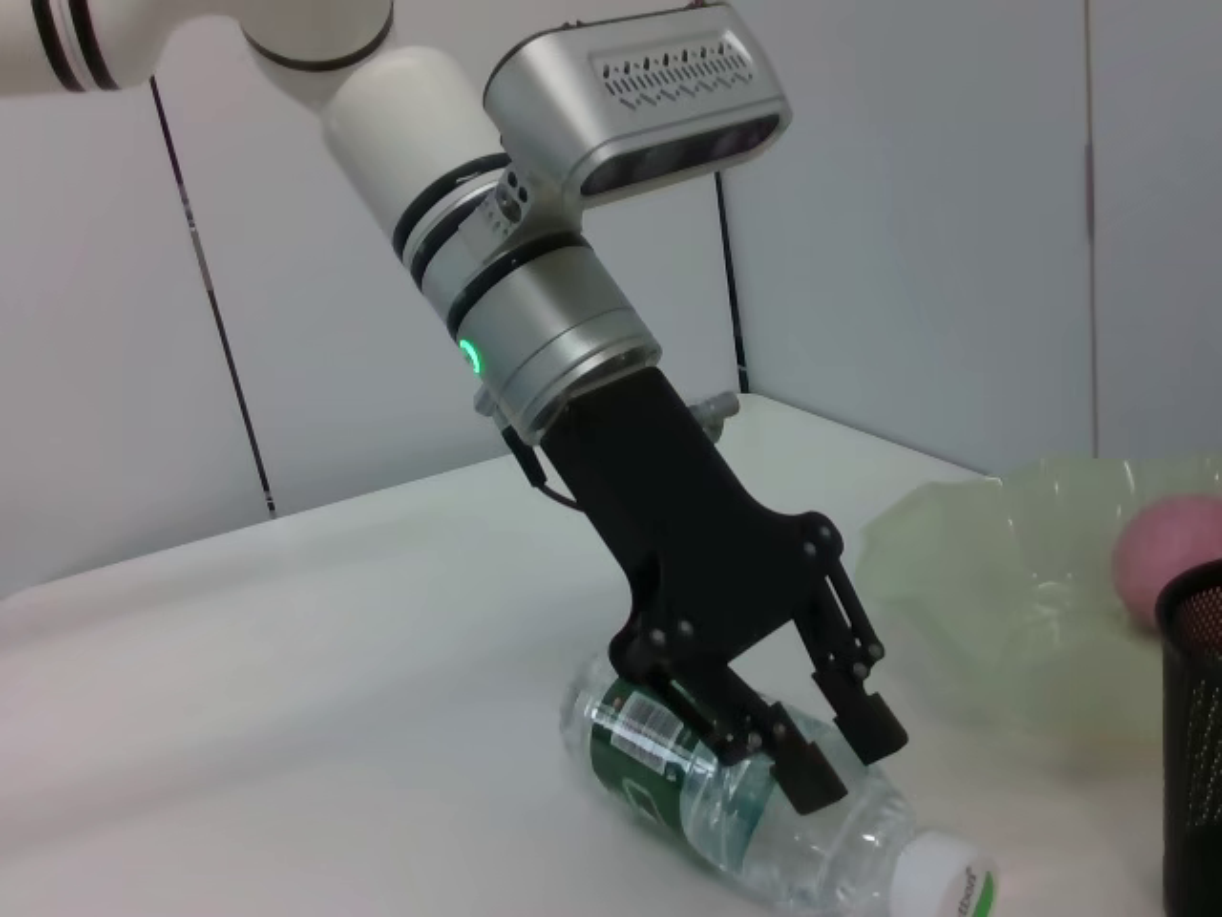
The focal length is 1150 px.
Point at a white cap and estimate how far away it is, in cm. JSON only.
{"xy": [944, 874], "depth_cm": 35.2}
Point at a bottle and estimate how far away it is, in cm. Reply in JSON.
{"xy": [854, 858], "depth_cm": 36.6}
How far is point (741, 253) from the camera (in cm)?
94.8
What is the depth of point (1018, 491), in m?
0.575
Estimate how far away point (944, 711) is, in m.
0.486
